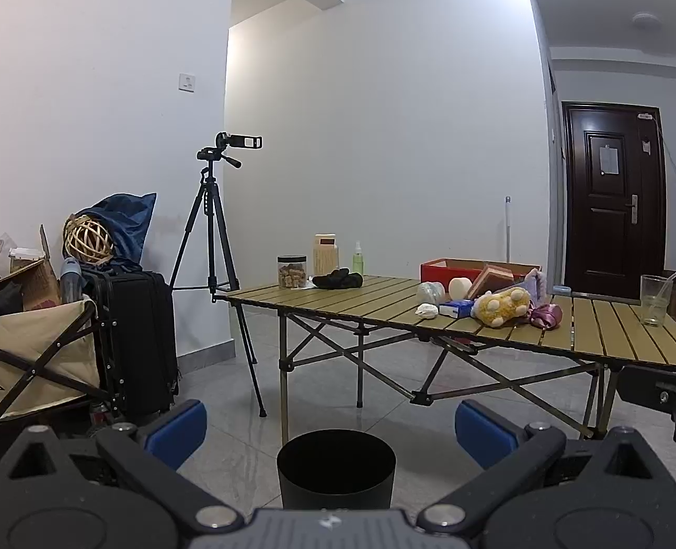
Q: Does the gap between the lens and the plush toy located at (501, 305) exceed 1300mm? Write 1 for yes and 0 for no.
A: 0
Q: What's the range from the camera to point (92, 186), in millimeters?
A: About 1305mm.
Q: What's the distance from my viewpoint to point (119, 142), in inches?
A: About 54.5in.
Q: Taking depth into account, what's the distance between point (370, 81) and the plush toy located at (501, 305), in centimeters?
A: About 227.6cm.
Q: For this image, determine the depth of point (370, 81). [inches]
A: About 97.4in.
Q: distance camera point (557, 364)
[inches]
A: About 68.6in.
